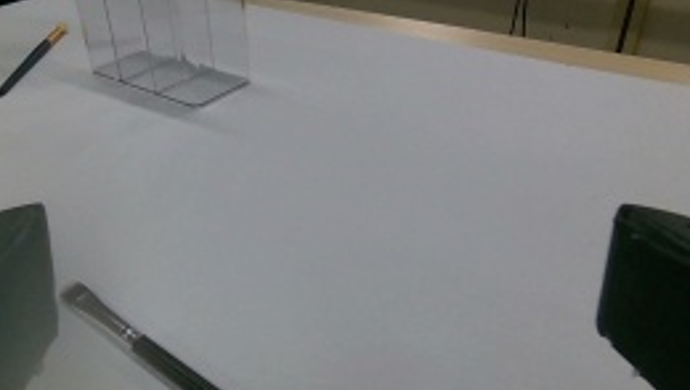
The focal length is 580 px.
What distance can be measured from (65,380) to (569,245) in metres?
0.22

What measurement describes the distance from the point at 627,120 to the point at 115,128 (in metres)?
0.32

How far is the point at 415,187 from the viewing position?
0.31m

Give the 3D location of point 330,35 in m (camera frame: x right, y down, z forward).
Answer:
(-0.014, -0.140, 0.506)

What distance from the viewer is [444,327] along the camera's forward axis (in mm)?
227

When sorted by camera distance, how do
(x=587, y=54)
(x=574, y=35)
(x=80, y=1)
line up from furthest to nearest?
(x=574, y=35), (x=587, y=54), (x=80, y=1)

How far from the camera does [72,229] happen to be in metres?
0.27

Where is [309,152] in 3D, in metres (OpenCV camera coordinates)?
(-0.022, -0.025, 0.338)

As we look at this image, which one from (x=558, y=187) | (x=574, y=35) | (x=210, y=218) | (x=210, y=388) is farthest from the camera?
(x=574, y=35)

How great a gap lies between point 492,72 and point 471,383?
281mm

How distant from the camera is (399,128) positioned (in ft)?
1.19

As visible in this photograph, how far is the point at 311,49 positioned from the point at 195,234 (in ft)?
0.83

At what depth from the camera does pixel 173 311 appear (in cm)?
23.0

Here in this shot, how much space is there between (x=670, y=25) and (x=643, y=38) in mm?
58

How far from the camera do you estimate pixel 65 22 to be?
0.56 metres

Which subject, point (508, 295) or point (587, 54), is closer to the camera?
point (508, 295)

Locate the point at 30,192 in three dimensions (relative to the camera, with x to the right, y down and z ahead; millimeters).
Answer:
(-174, -1, 300)

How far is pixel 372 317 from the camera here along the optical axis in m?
0.23

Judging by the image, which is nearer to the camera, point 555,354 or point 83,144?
point 555,354

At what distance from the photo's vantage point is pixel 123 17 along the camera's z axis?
381 millimetres

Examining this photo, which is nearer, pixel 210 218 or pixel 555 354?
pixel 555 354

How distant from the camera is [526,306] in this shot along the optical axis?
0.777ft

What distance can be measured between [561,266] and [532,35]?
1409 millimetres
